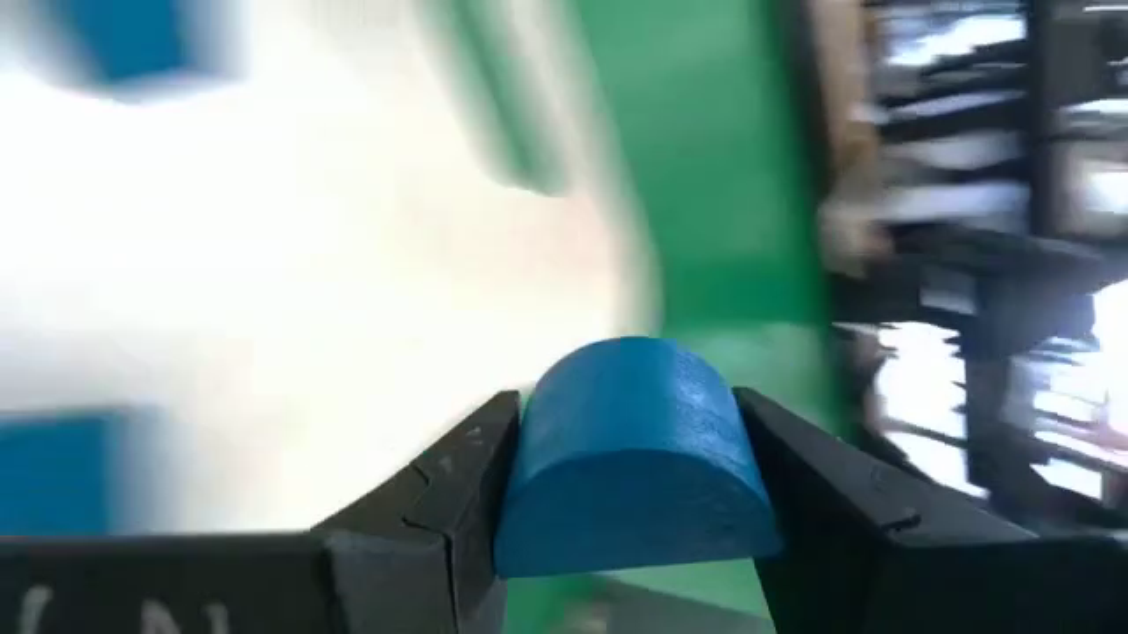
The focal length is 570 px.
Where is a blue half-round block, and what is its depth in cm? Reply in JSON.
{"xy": [637, 486], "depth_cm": 7.5}
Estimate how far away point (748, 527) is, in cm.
7.7
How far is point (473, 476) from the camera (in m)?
0.071
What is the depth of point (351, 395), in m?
0.179
